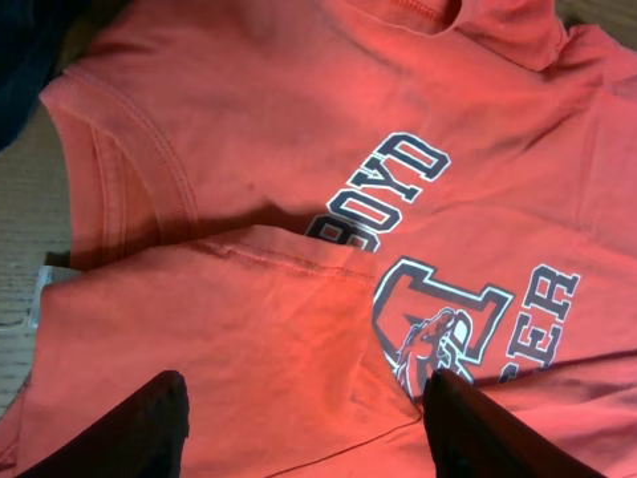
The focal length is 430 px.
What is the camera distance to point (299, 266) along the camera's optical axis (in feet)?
0.717

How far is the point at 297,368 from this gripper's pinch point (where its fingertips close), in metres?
0.154

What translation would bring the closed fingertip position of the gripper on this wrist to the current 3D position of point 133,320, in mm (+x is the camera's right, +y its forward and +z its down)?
(-81, 99, 3)

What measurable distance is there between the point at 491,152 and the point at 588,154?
0.293 ft

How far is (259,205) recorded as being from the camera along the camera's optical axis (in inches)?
8.96

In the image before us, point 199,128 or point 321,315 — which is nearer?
point 199,128

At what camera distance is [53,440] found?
0.201 m

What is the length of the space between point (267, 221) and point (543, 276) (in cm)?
21.4

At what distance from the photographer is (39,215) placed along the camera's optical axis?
0.190m

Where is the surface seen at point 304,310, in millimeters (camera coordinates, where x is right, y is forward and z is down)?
(-8, 230, 38)

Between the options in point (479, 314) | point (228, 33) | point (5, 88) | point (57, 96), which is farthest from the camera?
point (479, 314)

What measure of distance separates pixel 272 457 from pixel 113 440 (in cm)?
20.9

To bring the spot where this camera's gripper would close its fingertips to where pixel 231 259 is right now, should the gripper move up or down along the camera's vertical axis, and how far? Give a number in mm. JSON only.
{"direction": "up", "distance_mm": 24}

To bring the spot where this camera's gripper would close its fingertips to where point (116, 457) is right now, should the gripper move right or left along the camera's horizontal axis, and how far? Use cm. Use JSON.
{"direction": "left", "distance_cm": 2.6}

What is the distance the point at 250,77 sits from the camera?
0.706 feet

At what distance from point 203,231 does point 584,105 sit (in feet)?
0.895

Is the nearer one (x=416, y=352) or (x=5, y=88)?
(x=5, y=88)

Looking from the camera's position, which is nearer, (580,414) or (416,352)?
(416,352)

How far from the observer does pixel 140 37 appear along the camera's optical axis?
0.191m

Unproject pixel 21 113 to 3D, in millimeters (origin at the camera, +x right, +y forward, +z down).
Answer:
(-122, 172, -51)

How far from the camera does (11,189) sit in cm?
18.5

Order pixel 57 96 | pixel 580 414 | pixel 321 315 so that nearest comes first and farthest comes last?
pixel 57 96 < pixel 321 315 < pixel 580 414

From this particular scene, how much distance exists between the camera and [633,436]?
374 millimetres

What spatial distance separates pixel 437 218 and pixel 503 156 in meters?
0.063

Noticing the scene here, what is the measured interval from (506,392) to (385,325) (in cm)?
11.7

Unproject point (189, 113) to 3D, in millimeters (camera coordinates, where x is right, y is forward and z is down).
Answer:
(-63, 206, -60)

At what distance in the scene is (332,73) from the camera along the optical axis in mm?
229
